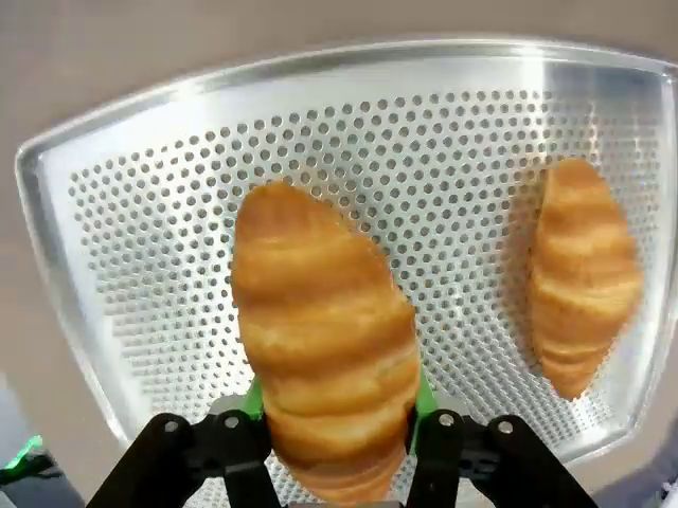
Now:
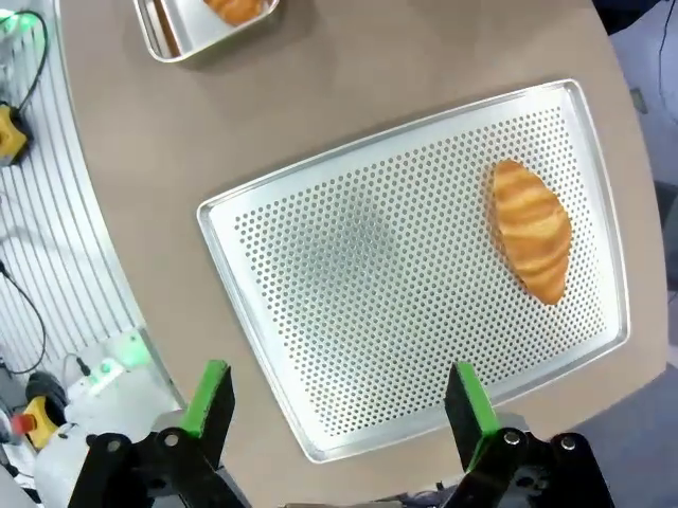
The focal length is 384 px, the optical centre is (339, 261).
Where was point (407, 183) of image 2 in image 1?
[386, 158]
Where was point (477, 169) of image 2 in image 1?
[520, 161]
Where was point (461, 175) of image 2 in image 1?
[491, 163]
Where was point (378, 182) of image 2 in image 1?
[330, 145]
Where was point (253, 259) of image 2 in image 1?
[94, 250]
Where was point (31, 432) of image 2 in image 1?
out of view
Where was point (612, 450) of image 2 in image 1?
hidden
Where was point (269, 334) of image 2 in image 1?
[118, 369]
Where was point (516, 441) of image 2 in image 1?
on the gripper
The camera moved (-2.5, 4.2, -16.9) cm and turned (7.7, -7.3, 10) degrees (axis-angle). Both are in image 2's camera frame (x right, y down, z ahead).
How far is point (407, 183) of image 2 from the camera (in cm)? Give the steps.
In image 1: (386, 158)
Lens distortion: small
With the camera's turn undone = (386, 158) rotated by (-7.7, 7.3, -10) degrees = (420, 199)
Shift in y = 199 − 183 = 16 px
Pixels from centre = 199 − 261 = -62 px
Depth = (focal length × move down − pixels from centre × move ahead) / shift = (384 × 4.2 − (-62) × (-16.9)) / 16 = (1612.8 − 1047.8) / 16 = 565 / 16 = 35.3 cm
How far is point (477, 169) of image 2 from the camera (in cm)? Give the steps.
In image 1: (520, 161)
Lens distortion: too large to triangulate
Depth by eye ≈ 34.1 cm
